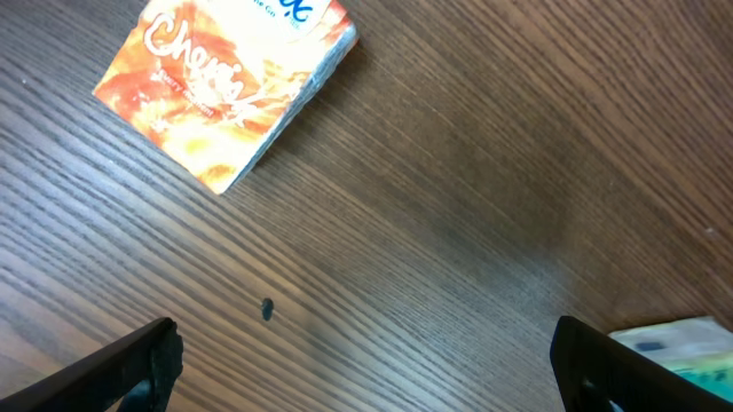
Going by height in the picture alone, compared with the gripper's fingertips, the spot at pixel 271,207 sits higher.
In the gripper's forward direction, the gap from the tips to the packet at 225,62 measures 5.2 centimetres.
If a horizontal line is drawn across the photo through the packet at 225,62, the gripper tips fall below it.
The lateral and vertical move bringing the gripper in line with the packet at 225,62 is 4.3 centimetres to the left and 6.2 centimetres up.
